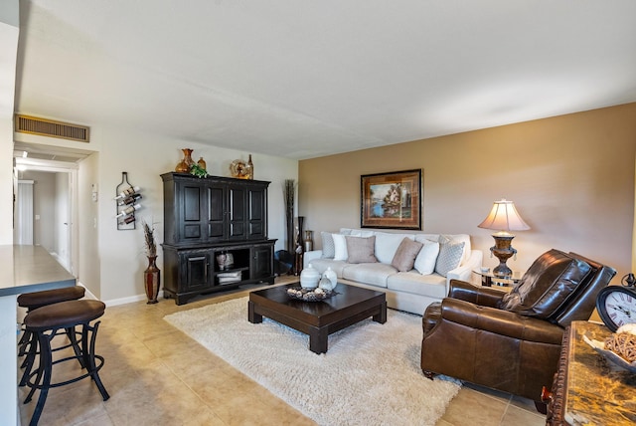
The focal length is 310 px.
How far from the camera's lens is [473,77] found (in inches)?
101

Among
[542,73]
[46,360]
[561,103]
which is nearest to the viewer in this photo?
[46,360]

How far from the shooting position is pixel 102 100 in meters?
3.08

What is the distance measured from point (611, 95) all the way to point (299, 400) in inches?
152

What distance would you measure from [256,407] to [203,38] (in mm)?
2431

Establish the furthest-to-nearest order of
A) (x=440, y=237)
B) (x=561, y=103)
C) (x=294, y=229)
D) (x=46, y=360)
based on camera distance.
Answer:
(x=294, y=229)
(x=440, y=237)
(x=561, y=103)
(x=46, y=360)

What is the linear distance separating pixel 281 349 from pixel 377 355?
33.3 inches

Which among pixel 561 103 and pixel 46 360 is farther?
pixel 561 103

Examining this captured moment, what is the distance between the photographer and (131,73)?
2496 millimetres

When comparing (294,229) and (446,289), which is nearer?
(446,289)

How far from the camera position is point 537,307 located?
198 centimetres

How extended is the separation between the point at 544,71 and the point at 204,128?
371cm

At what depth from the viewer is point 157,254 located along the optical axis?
442 cm

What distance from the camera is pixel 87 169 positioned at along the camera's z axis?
454cm

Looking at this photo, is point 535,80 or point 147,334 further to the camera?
point 147,334

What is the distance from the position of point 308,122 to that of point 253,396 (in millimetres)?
3004

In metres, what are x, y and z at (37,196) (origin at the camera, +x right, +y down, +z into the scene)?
(-6.56, -0.38, 7.21)

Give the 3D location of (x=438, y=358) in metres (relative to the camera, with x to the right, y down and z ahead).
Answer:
(0.87, 1.05, 2.23)

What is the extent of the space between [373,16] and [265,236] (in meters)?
4.04

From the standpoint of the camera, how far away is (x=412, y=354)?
2.68m

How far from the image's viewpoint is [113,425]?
1.84m

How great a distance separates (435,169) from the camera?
4.57 m

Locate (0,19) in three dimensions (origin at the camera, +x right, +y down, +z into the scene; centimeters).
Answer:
(-161, -98, 156)
